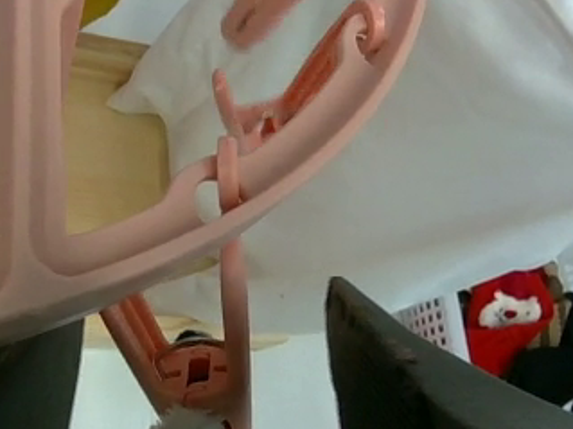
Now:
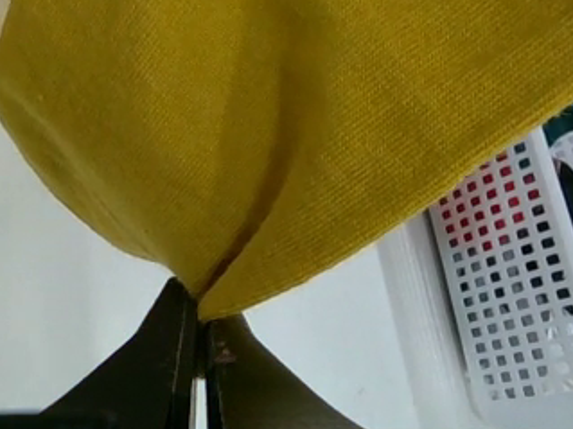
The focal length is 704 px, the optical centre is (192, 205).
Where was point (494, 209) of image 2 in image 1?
hidden
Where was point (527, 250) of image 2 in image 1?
hidden
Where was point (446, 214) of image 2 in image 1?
hidden
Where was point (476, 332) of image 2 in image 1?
out of view
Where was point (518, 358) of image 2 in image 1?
out of view
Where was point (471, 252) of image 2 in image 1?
hidden
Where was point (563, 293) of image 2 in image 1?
out of view
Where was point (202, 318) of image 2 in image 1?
on the gripper
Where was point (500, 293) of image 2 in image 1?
out of view
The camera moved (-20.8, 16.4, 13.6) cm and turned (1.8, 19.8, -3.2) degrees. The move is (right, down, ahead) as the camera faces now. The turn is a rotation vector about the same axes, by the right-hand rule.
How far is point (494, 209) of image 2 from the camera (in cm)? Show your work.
Match in image 1: hidden, so can't triangulate
Estimated depth: about 46.1 cm
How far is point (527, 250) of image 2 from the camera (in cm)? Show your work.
Match in image 1: hidden, so can't triangulate
Estimated depth: about 43.9 cm
